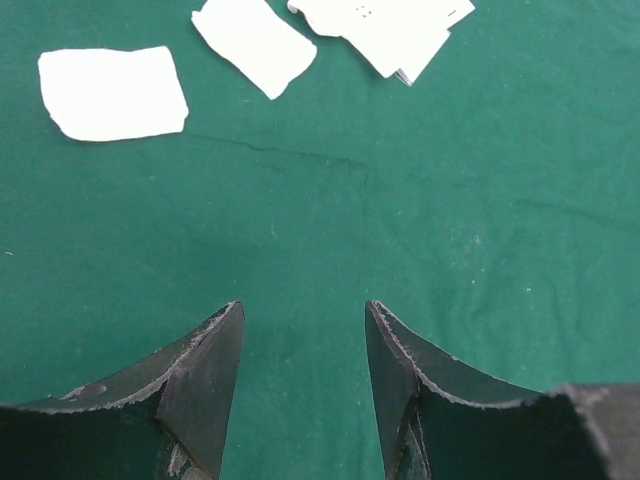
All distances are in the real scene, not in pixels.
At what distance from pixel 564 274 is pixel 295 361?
0.770ft

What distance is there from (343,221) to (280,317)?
0.07 meters

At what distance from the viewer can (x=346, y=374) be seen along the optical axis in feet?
0.77

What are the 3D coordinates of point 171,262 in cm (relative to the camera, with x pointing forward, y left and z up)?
(20.8, 8.3, -1.0)

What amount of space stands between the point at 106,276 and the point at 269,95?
0.462 feet

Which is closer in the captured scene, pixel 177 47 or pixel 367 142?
pixel 177 47

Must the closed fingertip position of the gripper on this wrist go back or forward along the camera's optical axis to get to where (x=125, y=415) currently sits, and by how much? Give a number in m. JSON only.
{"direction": "back", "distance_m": 0.091}

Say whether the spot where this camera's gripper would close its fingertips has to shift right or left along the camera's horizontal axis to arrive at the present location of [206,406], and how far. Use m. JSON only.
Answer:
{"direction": "left", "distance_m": 0.022}

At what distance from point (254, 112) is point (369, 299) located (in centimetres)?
13.6

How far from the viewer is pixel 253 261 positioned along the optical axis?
0.737 feet

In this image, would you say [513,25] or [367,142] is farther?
[513,25]

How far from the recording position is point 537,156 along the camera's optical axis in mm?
326

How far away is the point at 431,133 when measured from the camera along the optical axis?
0.29 m

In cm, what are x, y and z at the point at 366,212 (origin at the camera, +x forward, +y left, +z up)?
(25.7, -2.6, 2.0)

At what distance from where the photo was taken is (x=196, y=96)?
227 millimetres

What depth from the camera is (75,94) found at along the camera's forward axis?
0.20 meters

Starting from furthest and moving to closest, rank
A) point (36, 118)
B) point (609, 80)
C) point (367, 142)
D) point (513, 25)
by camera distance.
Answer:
point (609, 80) > point (513, 25) > point (367, 142) > point (36, 118)

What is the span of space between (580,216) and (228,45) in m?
0.31

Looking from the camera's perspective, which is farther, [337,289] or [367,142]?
[367,142]

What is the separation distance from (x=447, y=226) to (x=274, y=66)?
15.9 centimetres

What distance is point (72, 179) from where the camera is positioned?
19.7 centimetres

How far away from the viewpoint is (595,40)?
0.38 meters

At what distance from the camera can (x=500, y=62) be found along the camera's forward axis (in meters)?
0.33

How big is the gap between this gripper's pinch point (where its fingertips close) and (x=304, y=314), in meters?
0.09

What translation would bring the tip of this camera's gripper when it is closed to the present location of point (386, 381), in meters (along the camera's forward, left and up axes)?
(-0.045, -0.024, -0.012)

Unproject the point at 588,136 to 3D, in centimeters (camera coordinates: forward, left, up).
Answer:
(35.5, -24.1, 9.8)

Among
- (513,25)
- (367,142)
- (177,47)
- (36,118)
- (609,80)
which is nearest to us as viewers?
(36,118)
